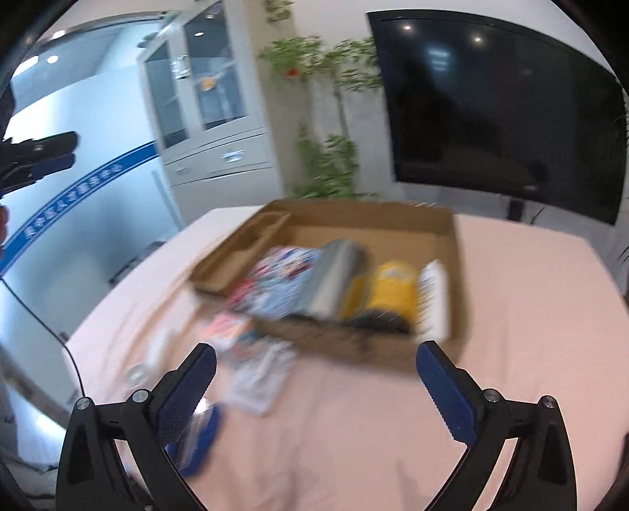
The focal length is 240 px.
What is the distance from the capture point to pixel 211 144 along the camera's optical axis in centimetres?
100.9

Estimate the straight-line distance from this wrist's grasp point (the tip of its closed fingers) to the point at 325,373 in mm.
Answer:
210

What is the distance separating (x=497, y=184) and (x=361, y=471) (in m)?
0.794

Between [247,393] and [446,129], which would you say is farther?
[446,129]

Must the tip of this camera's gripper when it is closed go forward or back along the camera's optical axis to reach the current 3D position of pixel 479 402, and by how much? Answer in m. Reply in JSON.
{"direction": "back", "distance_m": 0.073}

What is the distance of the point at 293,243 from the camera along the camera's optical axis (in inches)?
22.71

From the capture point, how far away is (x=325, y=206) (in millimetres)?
577

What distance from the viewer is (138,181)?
1297 millimetres

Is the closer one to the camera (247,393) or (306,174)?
(247,393)

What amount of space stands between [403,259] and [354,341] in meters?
0.244

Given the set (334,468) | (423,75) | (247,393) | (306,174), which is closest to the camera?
(334,468)

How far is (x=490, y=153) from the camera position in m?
0.506

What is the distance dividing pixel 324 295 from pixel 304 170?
965 millimetres

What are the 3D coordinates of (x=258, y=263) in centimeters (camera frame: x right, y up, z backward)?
(-11.3, 1.3, -48.6)

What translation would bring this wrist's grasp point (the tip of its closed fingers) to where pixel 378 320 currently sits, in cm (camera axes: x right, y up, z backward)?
(7.5, -2.3, -14.5)

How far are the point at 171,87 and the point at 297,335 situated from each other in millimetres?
1434

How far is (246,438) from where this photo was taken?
0.247 m

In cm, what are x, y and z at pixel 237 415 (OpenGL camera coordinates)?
(-10.2, -19.6, -27.3)

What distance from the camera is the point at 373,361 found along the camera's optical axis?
0.296m

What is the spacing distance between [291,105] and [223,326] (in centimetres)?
101.2

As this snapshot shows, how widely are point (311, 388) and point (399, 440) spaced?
13.4cm

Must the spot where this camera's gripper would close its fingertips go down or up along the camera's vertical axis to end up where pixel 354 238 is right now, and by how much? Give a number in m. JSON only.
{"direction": "up", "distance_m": 0.109}

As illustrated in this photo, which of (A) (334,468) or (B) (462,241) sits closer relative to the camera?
(A) (334,468)

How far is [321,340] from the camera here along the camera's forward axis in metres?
0.306

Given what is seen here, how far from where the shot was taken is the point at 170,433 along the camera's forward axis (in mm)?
56

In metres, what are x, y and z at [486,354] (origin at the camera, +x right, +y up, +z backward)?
(0.253, -0.123, -0.271)

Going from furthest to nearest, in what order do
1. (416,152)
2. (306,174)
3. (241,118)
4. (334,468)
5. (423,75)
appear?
1. (306,174)
2. (241,118)
3. (416,152)
4. (423,75)
5. (334,468)
